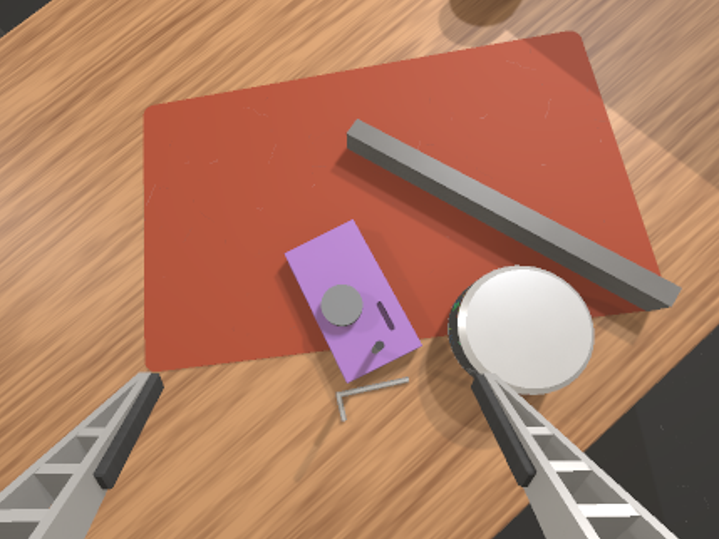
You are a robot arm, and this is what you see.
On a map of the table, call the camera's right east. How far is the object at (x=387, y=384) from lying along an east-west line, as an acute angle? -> 14°.
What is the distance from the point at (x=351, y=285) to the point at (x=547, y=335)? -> 0.133 meters.
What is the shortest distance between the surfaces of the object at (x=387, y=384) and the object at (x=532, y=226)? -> 0.136 meters.
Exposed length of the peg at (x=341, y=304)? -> 0.008 meters.
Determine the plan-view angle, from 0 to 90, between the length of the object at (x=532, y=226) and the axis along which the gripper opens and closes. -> 34°.
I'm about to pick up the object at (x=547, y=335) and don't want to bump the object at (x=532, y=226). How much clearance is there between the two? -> 0.026 meters.
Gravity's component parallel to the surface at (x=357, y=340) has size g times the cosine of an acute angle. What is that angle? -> 90°.
